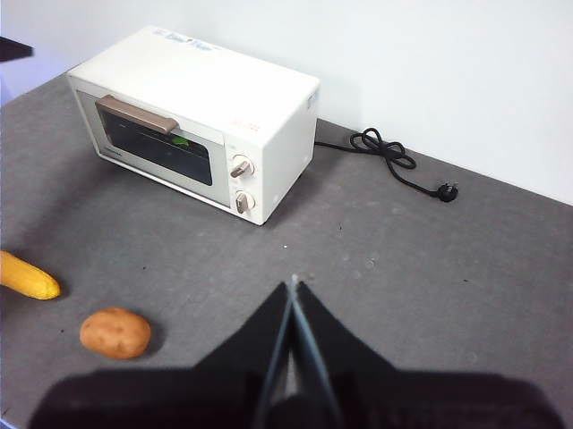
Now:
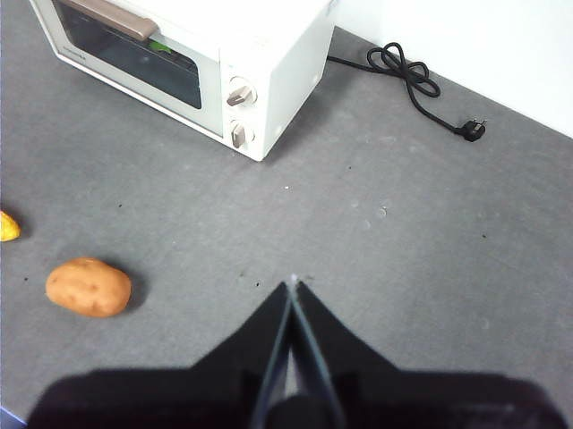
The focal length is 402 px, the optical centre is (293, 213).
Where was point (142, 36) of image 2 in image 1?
[166, 130]
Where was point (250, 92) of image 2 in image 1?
[248, 165]
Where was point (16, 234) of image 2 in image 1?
[58, 293]
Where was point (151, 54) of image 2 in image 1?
[174, 147]
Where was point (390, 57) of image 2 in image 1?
[370, 140]
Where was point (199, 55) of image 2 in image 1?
[208, 142]
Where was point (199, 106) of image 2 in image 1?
[210, 183]
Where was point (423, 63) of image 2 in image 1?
[398, 143]
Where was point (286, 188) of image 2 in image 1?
[285, 247]
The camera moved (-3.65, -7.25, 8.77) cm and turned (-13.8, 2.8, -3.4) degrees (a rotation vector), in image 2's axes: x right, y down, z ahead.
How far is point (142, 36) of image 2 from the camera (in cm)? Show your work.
Match in image 1: (166, 130)
Lens distortion: small
Corrected for the turn = (166, 130) rotated by (13.8, -2.8, 3.4) degrees = (140, 10)
Parallax in y = 10 - 36 = -26 px
Pixels from centre = 10 - 213 = -203 px
Depth = (focal length * move down - pixels from centre * move ahead) / parallax = (402 * (-7.25) - (-203) * 8.77) / (-26) = (-2914.5 - (-1780.31)) / (-26) = -1134.19 / (-26) = 43.6 cm
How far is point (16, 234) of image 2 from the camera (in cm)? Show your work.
Match in image 1: (58, 293)
Lens distortion: small
Corrected for the turn = (58, 293) rotated by (13.8, -2.8, 3.4) degrees = (33, 181)
Parallax in y = 181 - 234 = -53 px
Pixels from centre = 181 - 213 = -32 px
Depth = (focal length * move down - pixels from centre * move ahead) / parallax = (402 * (-7.25) - (-32) * 8.77) / (-53) = (-2914.5 - (-280.64)) / (-53) = -2633.86 / (-53) = 49.7 cm
